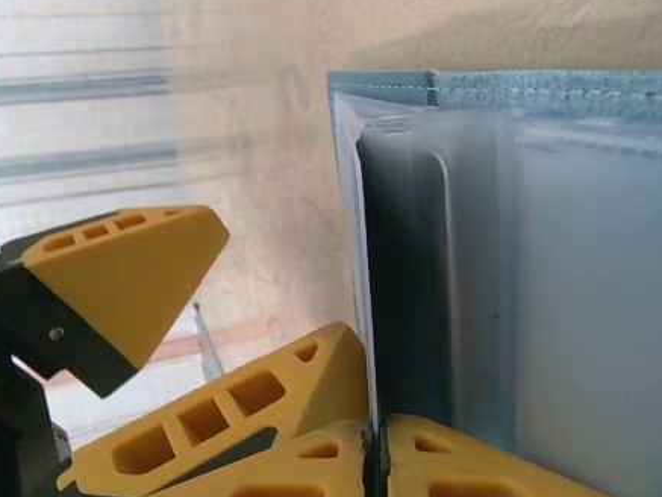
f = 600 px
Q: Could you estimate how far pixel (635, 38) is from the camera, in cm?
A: 6.4 cm
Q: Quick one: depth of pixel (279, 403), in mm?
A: 118 mm
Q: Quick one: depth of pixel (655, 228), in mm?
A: 63 mm
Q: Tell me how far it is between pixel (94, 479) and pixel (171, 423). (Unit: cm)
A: 1.6 cm
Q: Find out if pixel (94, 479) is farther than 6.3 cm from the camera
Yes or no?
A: yes
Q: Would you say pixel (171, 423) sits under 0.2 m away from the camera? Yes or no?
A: yes
